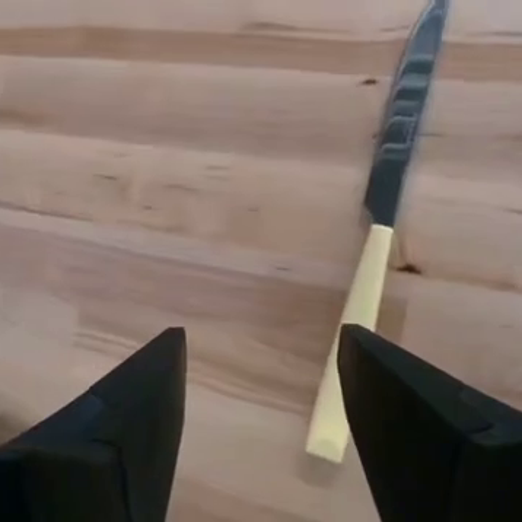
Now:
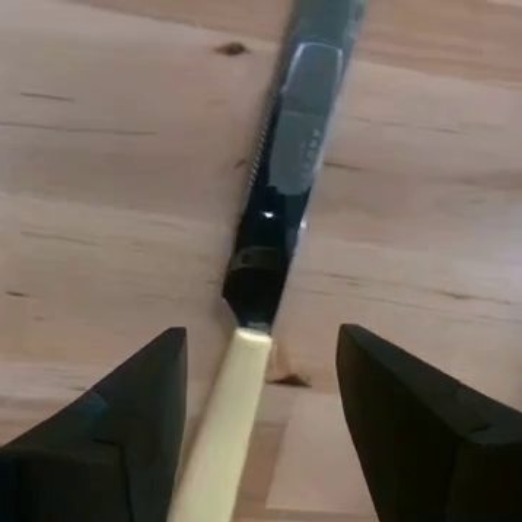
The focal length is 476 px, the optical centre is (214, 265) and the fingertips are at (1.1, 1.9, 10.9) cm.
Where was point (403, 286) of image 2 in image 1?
[483, 205]
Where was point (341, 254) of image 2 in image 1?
[439, 186]
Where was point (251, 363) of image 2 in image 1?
[379, 253]
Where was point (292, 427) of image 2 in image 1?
[413, 303]
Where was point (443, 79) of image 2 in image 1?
[490, 84]
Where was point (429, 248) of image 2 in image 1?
[498, 181]
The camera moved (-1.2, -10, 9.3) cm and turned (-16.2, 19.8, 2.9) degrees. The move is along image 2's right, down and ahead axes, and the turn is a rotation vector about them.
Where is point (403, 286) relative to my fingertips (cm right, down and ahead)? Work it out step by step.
Match in image 1: (483, 205)
Lens distortion: small
Without the rotation = (483, 205) rotated by (16.2, -19.8, -2.9) degrees = (300, 66)
Parallax in y = 66 - 286 = -220 px
Pixels from centre = 66 - 265 = -199 px
Depth = (focal length * move down - pixels from centre * move ahead) / parallax = (476 * (-10) - (-199) * 9.3) / (-220) = (-4760 - (-1850.7)) / (-220) = -2909.3 / (-220) = 13.2 cm
Right of the camera = (x - centre x) * depth / focal length = (403 - 214) * 13.2 / 476 = 5.2 cm
Down from the camera = (y - centre y) * depth / focal length = (286 - 265) * 13.2 / 476 = 0.6 cm
Offset = (right, down, depth) - fingertips = (5.2, 0.6, 13.2) - (1.1, 1.9, 10.9) = (4.1, -1.3, 2.3) cm
Between the fingers? no
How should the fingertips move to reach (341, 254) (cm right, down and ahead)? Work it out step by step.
Match in image 1: (439, 186)
Lens distortion: small
Without the rotation = (439, 186) rotated by (16.2, -19.8, -2.9) degrees = (263, 44)
Parallax in y = 44 - 254 = -210 px
Pixels from centre = 44 - 265 = -221 px
Depth = (focal length * move down - pixels from centre * move ahead) / parallax = (476 * (-10) - (-221) * 9.3) / (-210) = (-4760 - (-2055.3)) / (-210) = -2704.7 / (-210) = 12.9 cm
Right of the camera = (x - centre x) * depth / focal length = (341 - 214) * 12.9 / 476 = 3.4 cm
Down from the camera = (y - centre y) * depth / focal length = (254 - 265) * 12.9 / 476 = -0.3 cm
Offset = (right, down, depth) - fingertips = (3.4, -0.3, 12.9) - (1.1, 1.9, 10.9) = (2.3, -2.2, 2.0) cm
Between the fingers? no
